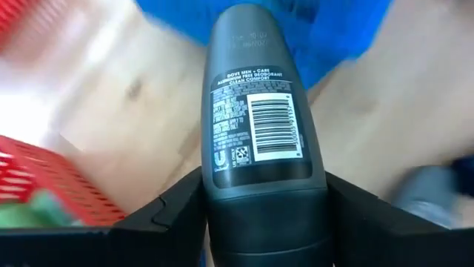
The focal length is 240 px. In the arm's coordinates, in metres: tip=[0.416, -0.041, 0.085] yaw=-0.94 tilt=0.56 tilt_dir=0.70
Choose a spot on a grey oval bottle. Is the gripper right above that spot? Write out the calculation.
Grey oval bottle: at (258, 111)
Where the gripper would land: (261, 177)
Offset right in the picture ≈ -0.002 m
Offset up in the picture ≈ 0.020 m
Picture right, in the arm's axes = (cos(yaw), sin(yaw)) = (cos(-0.94), sin(-0.94)) = (0.590, -0.808)
Picture up, in the arm's axes = (-sin(yaw), cos(yaw)) = (0.808, 0.590)
Move = offset right * picture right + offset up * picture up = -0.002 * (0.590, -0.808) + 0.020 * (0.808, 0.590) = (0.015, 0.013) m
New position = tip + move = (0.416, -0.041) + (0.015, 0.013) = (0.431, -0.028) m
Length of the move = sqrt(0.015^2 + 0.013^2) = 0.01985 m
Lined up (within 0.02 m)? 0.01985 < 0.02, so yes
